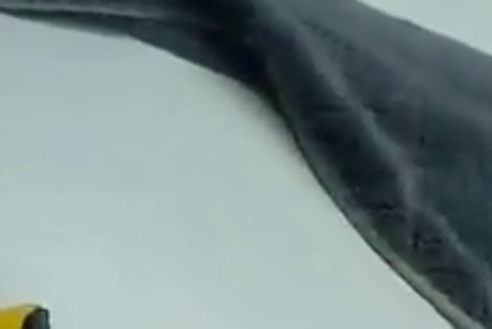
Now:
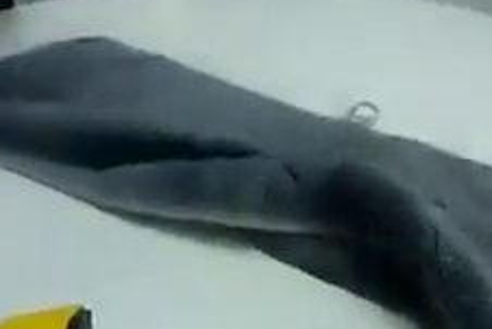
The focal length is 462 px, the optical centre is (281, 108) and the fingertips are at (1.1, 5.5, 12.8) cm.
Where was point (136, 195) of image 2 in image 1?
out of view
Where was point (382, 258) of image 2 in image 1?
[238, 44]
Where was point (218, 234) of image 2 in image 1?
[100, 25]
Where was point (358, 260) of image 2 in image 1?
[215, 44]
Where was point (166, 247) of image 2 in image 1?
[55, 33]
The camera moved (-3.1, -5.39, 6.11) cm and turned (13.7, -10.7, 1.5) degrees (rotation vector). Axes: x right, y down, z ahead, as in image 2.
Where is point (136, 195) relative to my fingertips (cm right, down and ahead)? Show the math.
Match in image 1: out of view, so can't triangulate
Estimated depth ≈ 27.2 cm
Right of the camera ≈ -9.0 cm
Down from the camera ≈ 5.3 cm
From the fingertips = (right, down, depth) - fingertips = (-9.0, 5.3, 27.2) - (1.1, 5.5, 12.8) = (-10.1, -0.2, 14.4) cm
Between the fingers? no
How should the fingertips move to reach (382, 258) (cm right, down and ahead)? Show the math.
Match in image 1: (238, 44)
Lens distortion: too large to triangulate
Estimated depth ≈ 23.7 cm
Right of the camera ≈ 5.4 cm
Down from the camera ≈ 8.1 cm
From the fingertips = (right, down, depth) - fingertips = (5.4, 8.1, 23.7) - (1.1, 5.5, 12.8) = (4.3, 2.6, 10.9) cm
Between the fingers? no
